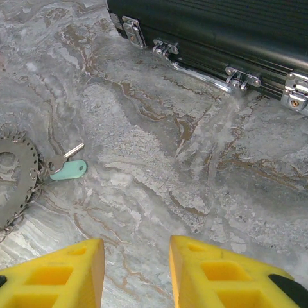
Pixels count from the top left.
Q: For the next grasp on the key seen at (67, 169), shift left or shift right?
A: left
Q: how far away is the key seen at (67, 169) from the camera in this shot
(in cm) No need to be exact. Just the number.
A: 29
